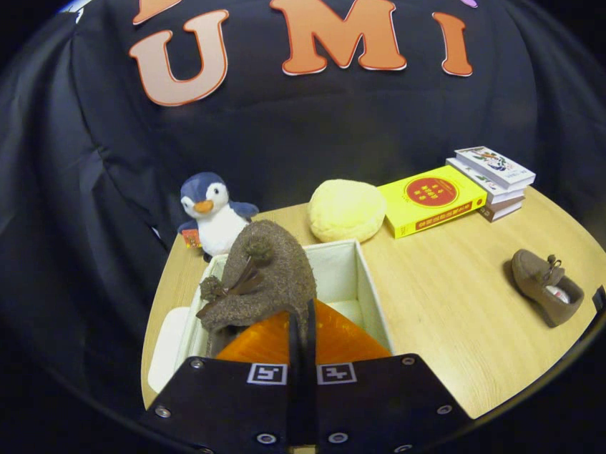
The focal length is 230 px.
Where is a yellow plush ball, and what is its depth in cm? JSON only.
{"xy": [345, 206], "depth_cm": 42.9}
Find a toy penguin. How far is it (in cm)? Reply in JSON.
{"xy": [222, 216], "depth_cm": 44.4}
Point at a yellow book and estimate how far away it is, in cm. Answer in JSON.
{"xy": [435, 195], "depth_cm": 49.7}
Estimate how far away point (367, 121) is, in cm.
61.6
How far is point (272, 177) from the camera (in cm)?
69.5
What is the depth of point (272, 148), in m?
0.64
